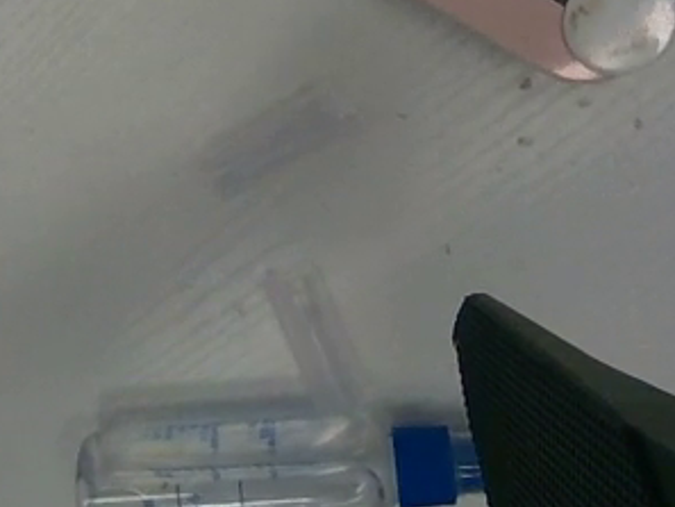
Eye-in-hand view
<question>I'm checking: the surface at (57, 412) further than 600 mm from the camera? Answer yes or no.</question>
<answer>No.</answer>
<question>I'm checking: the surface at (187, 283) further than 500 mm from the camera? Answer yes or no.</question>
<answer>No.</answer>
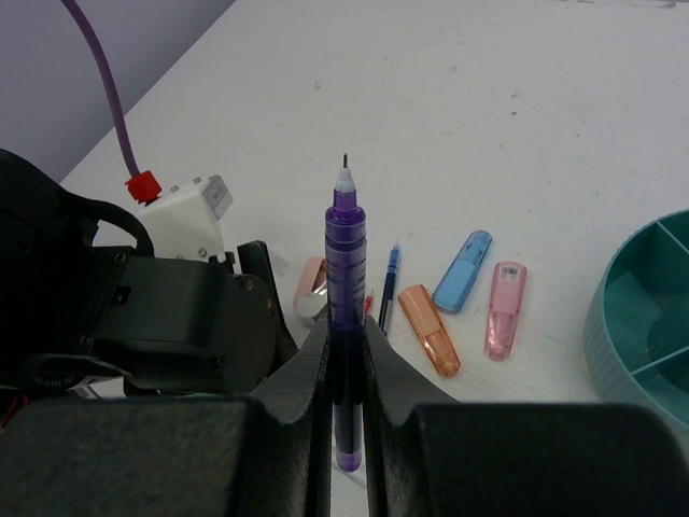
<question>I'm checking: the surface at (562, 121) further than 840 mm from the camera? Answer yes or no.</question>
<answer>No.</answer>
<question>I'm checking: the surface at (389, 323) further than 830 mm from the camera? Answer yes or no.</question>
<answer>No.</answer>
